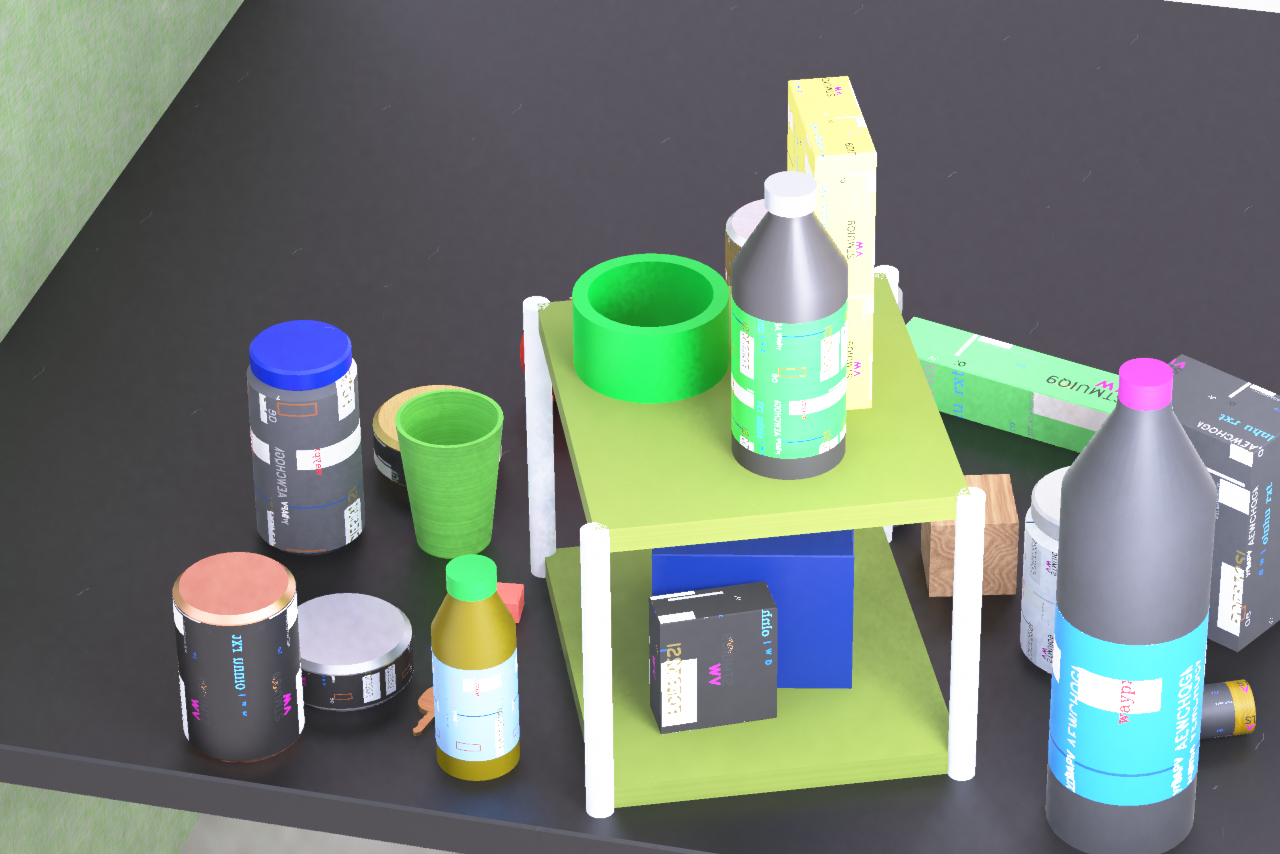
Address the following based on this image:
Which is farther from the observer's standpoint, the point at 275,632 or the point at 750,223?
the point at 750,223

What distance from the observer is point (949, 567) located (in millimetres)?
2830

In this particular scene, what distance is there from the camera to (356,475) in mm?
2874

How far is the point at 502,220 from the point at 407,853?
65.5 cm

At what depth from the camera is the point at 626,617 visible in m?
2.800

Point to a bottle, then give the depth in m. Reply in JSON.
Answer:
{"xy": [475, 674], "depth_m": 2.644}

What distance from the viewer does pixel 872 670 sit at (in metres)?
2.750

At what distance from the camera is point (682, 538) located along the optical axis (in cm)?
256.5

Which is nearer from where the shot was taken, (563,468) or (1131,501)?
(1131,501)

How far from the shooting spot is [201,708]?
8.813 ft

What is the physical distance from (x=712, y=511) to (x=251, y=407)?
40.5 cm

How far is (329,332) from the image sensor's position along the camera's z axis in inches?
112.14

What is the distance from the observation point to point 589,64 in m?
3.443

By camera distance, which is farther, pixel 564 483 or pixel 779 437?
pixel 564 483

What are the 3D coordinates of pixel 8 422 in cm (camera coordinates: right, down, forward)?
(-42.9, -0.3, 302.6)

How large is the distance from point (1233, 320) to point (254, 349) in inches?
28.36

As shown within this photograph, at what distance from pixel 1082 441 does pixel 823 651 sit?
1.111 feet

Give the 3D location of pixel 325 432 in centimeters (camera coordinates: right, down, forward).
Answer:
(-20.0, 0.4, 283.4)
